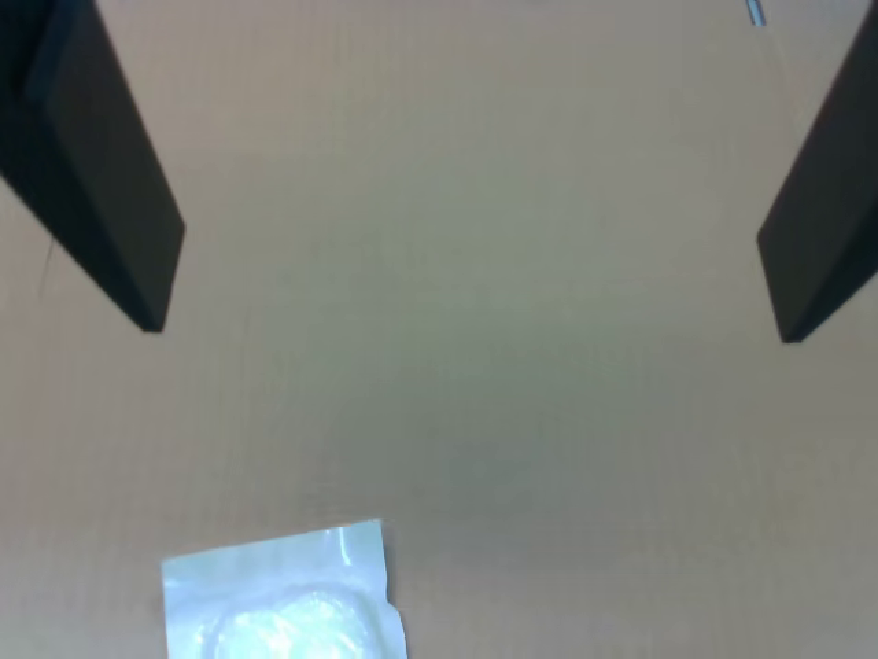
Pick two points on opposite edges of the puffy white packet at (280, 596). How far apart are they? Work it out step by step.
Physical size ≈ 6.9 cm
Endpoints: (164, 605), (386, 589)
Size in the image = √((386 - 164)² + (605 - 589)²) = 223 px
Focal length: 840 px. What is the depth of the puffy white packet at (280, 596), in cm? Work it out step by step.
Depth = focal length · physical size / size in the image = 840 · 6.9 / 223 = 26.0 cm
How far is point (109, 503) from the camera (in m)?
0.285
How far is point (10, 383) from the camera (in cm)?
30.4
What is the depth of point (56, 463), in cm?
29.0
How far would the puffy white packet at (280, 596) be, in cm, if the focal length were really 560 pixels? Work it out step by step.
Depth = focal length · physical size / size in the image = 560 · 6.9 / 223 = 17.3 cm
